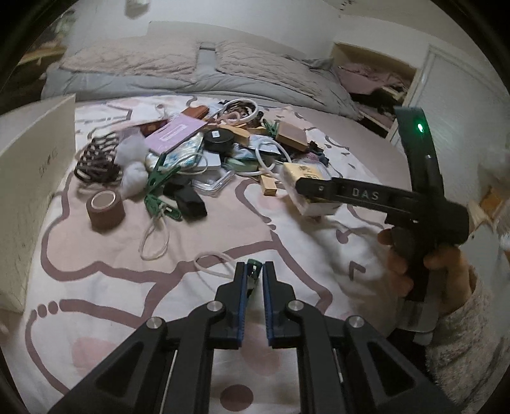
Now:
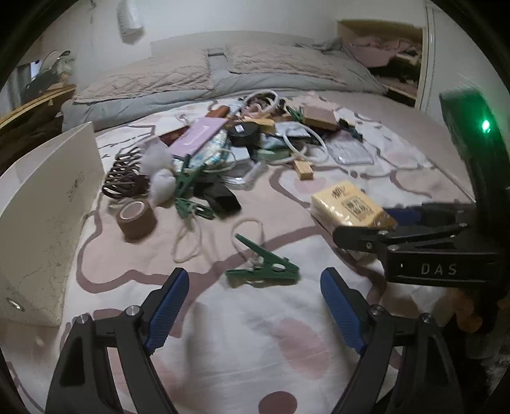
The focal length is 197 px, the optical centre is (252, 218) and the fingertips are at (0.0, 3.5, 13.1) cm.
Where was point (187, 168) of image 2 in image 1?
[161, 166]
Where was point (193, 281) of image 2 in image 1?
[159, 280]
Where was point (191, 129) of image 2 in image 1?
[169, 124]
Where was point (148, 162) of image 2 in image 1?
[124, 151]
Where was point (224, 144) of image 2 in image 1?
[199, 148]
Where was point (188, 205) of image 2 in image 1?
[158, 205]
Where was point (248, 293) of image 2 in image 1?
[208, 296]
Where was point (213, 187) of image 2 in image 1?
[184, 190]
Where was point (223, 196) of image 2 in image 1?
[193, 201]
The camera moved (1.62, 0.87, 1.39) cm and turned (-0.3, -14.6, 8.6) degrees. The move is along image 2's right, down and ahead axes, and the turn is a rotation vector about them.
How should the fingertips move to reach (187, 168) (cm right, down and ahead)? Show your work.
Match in image 1: (161, 166)
Lens distortion: too large to triangulate
Depth by eye ≈ 21.2 cm
Right of the camera ≈ -7.6 cm
Down from the camera ≈ -5.7 cm
Offset = (right, down, depth) − fingertips = (-7.6, -5.7, 21.2) − (0.0, 3.5, 13.1) = (-7.6, -9.2, 8.1) cm
Between the fingers? no
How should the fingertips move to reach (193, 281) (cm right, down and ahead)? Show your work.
Match in image 1: (159, 280)
Lens distortion: too large to triangulate
Depth by eye ≈ 14.1 cm
Right of the camera ≈ -4.6 cm
Down from the camera ≈ 4.9 cm
Offset = (right, down, depth) − fingertips = (-4.6, 4.9, 14.1) − (0.0, 3.5, 13.1) = (-4.6, 1.4, 1.0) cm
Between the fingers? maybe
